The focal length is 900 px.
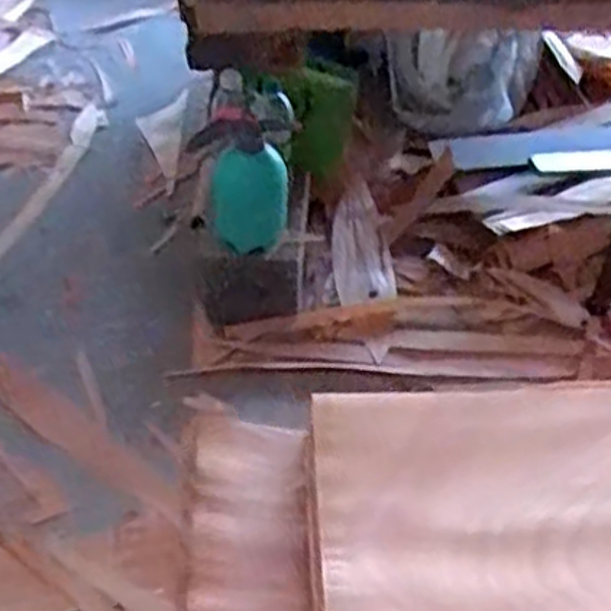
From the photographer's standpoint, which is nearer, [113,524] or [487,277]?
[113,524]

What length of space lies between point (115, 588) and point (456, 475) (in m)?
0.89

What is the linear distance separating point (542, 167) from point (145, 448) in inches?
45.84

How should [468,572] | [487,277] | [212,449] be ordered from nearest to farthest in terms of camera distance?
[468,572] < [212,449] < [487,277]

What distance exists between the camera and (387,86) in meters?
2.31

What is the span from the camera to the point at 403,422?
0.73 meters

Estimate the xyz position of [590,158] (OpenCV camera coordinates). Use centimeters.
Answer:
(68.7, -34.9, 221.5)

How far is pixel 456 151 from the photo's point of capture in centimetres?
213.5

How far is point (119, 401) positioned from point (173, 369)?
0.13 meters

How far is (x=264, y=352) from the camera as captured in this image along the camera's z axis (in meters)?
1.82

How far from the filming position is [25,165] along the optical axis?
90.50 inches

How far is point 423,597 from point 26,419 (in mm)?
1259

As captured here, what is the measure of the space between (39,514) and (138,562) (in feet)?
0.81

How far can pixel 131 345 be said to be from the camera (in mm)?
1872

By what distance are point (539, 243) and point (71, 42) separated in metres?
1.46

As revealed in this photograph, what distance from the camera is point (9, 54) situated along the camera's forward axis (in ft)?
8.68

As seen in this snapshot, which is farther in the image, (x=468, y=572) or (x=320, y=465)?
(x=320, y=465)

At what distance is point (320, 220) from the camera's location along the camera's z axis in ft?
6.54

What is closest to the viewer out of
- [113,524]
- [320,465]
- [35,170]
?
[320,465]

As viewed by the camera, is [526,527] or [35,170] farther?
[35,170]

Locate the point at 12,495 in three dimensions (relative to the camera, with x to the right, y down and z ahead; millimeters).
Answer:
(-526, 342, 1599)

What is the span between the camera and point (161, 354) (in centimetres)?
183.9

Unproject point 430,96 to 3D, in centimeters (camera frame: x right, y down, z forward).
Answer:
(32.0, -52.5, 236.7)
